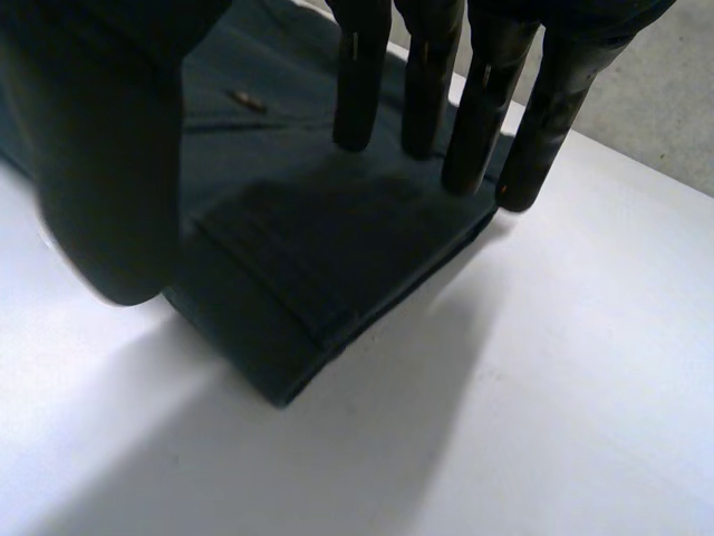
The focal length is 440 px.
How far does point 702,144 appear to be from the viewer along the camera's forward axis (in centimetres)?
54.0

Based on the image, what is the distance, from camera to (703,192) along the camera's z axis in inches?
21.98

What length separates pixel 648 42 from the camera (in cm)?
52.6

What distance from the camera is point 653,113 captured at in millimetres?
551

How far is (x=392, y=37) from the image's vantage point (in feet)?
2.19

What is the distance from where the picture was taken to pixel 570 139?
0.56 metres

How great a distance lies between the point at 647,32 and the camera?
523 millimetres

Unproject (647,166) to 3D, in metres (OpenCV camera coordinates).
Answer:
(0.378, -0.125, 0.559)

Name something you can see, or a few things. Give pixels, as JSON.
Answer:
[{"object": "shorts", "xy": [311, 256]}]

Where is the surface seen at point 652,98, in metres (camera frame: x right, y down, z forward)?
(0.375, -0.208, 0.546)

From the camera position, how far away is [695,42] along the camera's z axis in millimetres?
506
